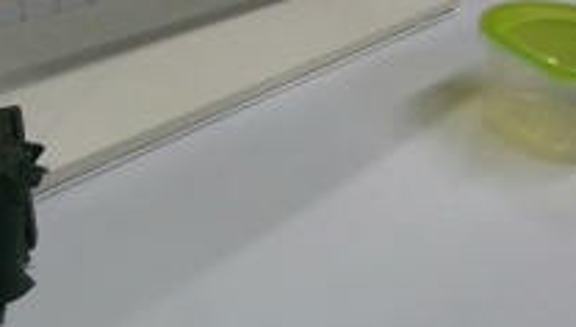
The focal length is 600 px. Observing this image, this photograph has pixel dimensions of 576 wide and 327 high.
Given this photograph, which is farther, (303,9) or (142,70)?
(303,9)

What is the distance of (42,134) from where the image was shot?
297mm

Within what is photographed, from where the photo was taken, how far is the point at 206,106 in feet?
1.094

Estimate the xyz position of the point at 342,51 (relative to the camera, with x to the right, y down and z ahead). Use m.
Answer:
(0.037, -0.078, 0.410)

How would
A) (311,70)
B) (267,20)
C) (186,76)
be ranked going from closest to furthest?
(186,76) → (311,70) → (267,20)

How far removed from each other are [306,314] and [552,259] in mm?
121

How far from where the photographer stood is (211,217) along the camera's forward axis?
0.281 meters

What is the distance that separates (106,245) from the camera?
0.857 feet

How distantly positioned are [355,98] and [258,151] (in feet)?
0.288

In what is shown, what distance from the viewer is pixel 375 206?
30.0 cm

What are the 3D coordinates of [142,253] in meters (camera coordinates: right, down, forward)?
(-0.062, 0.038, 0.260)

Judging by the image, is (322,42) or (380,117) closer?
(380,117)

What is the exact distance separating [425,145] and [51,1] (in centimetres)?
28.2

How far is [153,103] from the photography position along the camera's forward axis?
0.329 m

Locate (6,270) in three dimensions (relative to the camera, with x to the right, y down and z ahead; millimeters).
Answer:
(-38, 14, 81)

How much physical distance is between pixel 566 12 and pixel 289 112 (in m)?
0.187

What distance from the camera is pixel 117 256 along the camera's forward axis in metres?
0.257

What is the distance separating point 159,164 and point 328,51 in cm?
15.1

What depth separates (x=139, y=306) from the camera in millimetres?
238

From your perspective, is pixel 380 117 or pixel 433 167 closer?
pixel 433 167

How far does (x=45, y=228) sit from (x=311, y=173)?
5.16 inches

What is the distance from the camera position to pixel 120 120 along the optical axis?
313mm

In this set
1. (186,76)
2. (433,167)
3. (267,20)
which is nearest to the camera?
(433,167)
